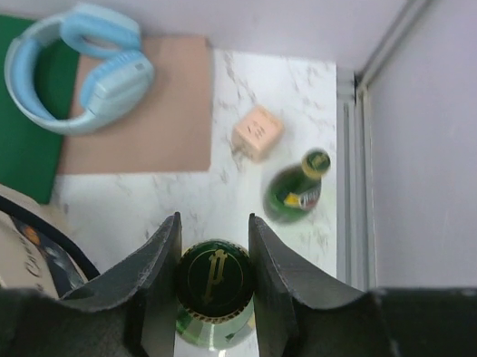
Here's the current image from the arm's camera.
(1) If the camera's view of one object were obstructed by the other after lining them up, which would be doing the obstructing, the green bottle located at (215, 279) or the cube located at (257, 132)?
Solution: The green bottle.
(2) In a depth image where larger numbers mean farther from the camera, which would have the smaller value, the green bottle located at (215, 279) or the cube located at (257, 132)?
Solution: The green bottle.
